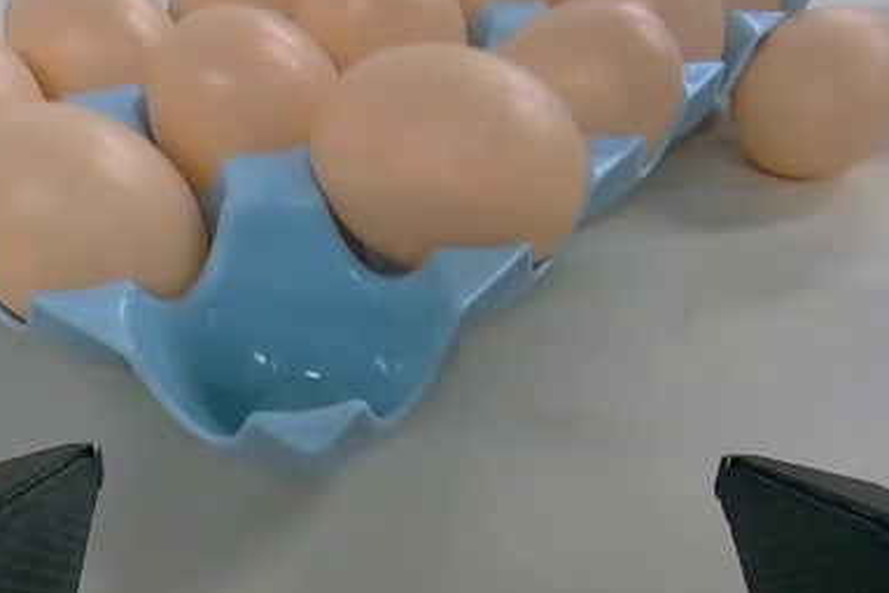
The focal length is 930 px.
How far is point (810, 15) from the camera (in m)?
0.207
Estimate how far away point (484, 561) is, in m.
0.137
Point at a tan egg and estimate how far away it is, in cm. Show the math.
Pixel: (827, 92)
Opposite edges: (768, 36), (881, 148)
Size in the image = sqrt((881 - 768)^2 + (148 - 36)^2) = 159 px
True size: about 3.6 cm
Distance = focal length * true size / size in the image = 930 * 3.6 / 159 = 21.1 cm
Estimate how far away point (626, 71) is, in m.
0.171
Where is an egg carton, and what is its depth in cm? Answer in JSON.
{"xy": [297, 349], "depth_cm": 15.0}
